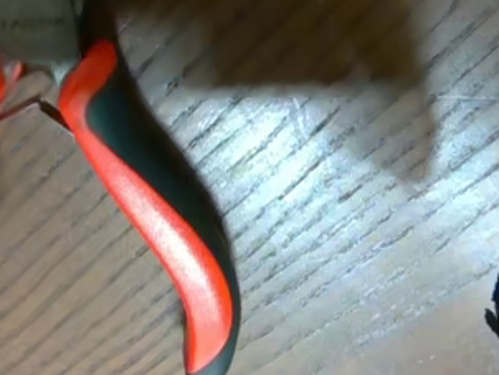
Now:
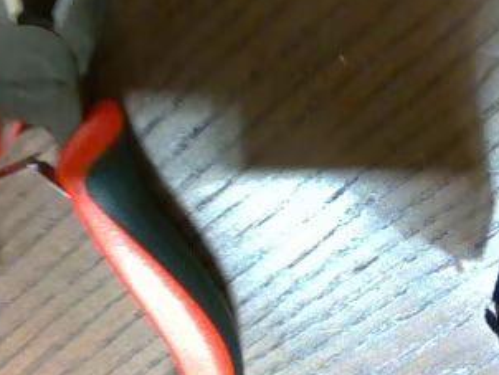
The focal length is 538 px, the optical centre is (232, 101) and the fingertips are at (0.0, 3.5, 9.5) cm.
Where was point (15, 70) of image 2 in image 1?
[16, 10]
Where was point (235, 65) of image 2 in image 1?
[220, 4]
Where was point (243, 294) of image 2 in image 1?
[237, 227]
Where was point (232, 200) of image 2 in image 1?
[223, 135]
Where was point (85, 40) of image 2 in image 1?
out of view
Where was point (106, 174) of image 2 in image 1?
[105, 113]
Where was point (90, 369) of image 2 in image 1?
[96, 307]
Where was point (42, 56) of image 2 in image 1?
out of view
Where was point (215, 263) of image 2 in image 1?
[210, 198]
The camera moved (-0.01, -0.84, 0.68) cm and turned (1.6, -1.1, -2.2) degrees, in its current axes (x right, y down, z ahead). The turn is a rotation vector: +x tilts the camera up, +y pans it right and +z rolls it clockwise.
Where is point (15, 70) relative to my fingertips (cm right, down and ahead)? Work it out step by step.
In image 1: (16, 10)
Lens distortion: small
With the camera's turn undone = (16, 10) rotated by (-1.6, 1.1, 2.2) degrees = (32, 18)
Shift in y = 18 - 70 = -52 px
Pixels from centre = 18 - 101 = -83 px
Depth = (focal length * move down - pixels from centre * move ahead) / shift = (538 * (-0.84) - (-83) * 0.68) / (-52) = (-451.92 - (-56.44)) / (-52) = -395.48 / (-52) = 7.6 cm
Right of the camera = (x - centre x) * depth / focal length = (15 - 232) * 7.6 / 538 = -3.1 cm
Down from the camera = (y - centre y) * depth / focal length = (70 - 101) * 7.6 / 538 = -0.4 cm
Offset = (right, down, depth) - fingertips = (-3.1, -0.4, 7.6) - (0.0, 3.5, 9.5) = (-3.1, -3.9, -1.9) cm
If I closed now, would that point be between the fingertips? no
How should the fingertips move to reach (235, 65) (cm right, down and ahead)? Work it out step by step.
In image 1: (220, 4)
Lens distortion: small
With the camera's turn undone = (220, 4) rotated by (-1.6, 1.1, 2.2) degrees = (234, 19)
Shift in y = 19 - 65 = -46 px
Pixels from centre = 19 - 101 = -82 px
Depth = (focal length * move down - pixels from centre * move ahead) / shift = (538 * (-0.84) - (-82) * 0.68) / (-46) = (-451.92 - (-55.76)) / (-46) = -396.16 / (-46) = 8.6 cm
Right of the camera = (x - centre x) * depth / focal length = (235 - 232) * 8.6 / 538 = 0.0 cm
Down from the camera = (y - centre y) * depth / focal length = (65 - 101) * 8.6 / 538 = -0.6 cm
Offset = (right, down, depth) - fingertips = (0.0, -0.6, 8.6) - (0.0, 3.5, 9.5) = (0.0, -4.1, -0.9) cm
If I closed now, would that point be between the fingertips? no
